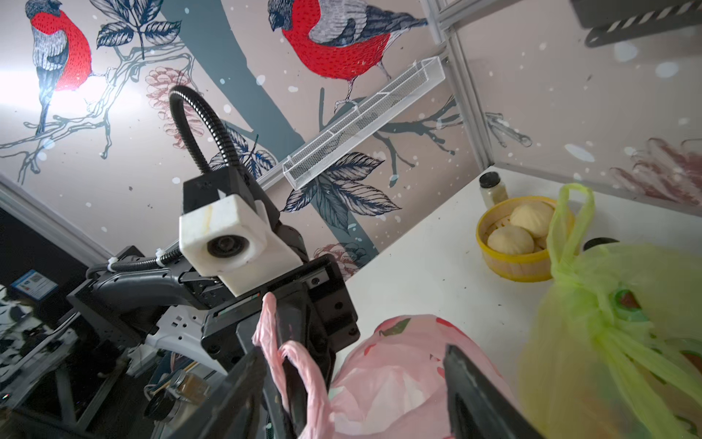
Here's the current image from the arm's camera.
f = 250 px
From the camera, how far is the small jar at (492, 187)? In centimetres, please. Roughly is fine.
Looking through the camera, the small jar at (492, 187) is about 56 centimetres away.
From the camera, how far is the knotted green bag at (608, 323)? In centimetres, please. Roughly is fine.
Looking through the camera, the knotted green bag at (608, 323) is about 22 centimetres away.
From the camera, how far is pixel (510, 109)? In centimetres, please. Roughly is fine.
Looking through the camera, pixel (510, 109) is about 66 centimetres away.
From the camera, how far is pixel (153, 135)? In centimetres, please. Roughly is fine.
Looking through the camera, pixel (153, 135) is about 57 centimetres away.
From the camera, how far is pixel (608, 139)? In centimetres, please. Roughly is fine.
Looking through the camera, pixel (608, 139) is about 50 centimetres away.
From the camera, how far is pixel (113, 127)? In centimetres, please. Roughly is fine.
Looking through the camera, pixel (113, 127) is about 54 centimetres away.
